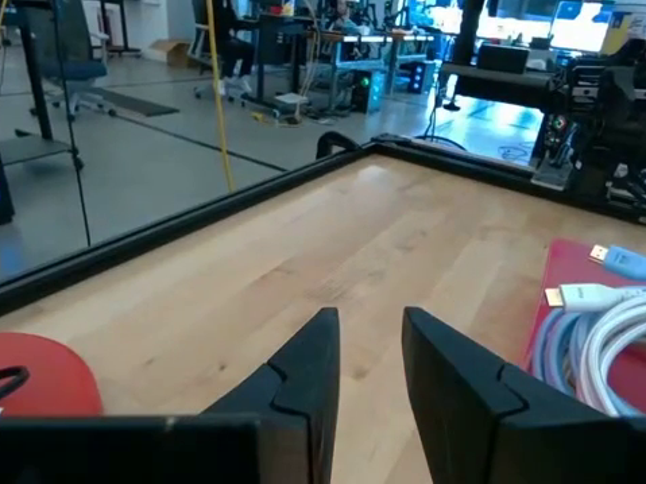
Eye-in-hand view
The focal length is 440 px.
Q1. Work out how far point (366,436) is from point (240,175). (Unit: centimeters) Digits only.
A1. 280.3

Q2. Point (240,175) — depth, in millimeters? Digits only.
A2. 2956

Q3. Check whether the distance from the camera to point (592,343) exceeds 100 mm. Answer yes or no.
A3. yes

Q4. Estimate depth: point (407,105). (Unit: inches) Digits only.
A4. 207.0

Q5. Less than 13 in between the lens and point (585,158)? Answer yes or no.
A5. no

